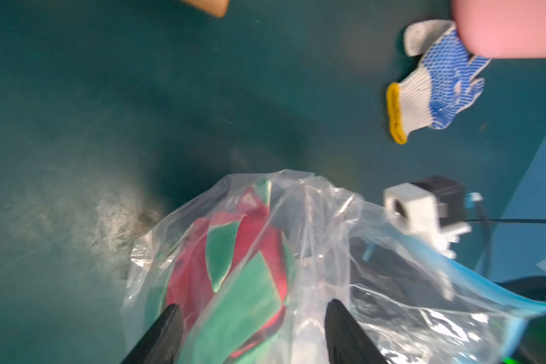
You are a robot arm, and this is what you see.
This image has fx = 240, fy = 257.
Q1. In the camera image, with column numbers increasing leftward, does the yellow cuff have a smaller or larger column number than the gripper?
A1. smaller

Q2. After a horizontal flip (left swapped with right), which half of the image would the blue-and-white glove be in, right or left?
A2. left

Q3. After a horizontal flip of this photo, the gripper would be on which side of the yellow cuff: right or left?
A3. right

